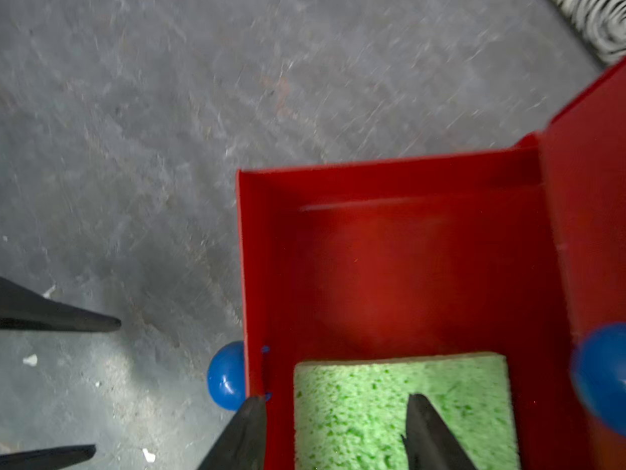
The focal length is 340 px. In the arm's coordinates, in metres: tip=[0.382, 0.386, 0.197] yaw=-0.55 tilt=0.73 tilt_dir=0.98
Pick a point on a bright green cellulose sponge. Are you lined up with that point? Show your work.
Bright green cellulose sponge: at (350, 397)
Where the gripper would land if it went straight down: (331, 366)
Error right in the picture ≈ 0.010 m
Error up in the picture ≈ -0.015 m
Picture right, in the arm's axes = (cos(yaw), sin(yaw)) = (cos(-0.55), sin(-0.55)) = (0.853, -0.523)
Picture up, in the arm's axes = (-sin(yaw), cos(yaw)) = (0.523, 0.853)
Move = error right × picture right + error up × picture up = 0.010 × (0.853, -0.523) + (-0.015) × (0.523, 0.853) = (0.001, -0.018) m
New position = tip + move = (0.382, 0.386) + (0.001, -0.018) = (0.383, 0.368) m
Length of the move = √(0.001² + (-0.018)²) = 0.018 m
Lined up (within 0.02 m)? 0.018 < 0.02, so yes
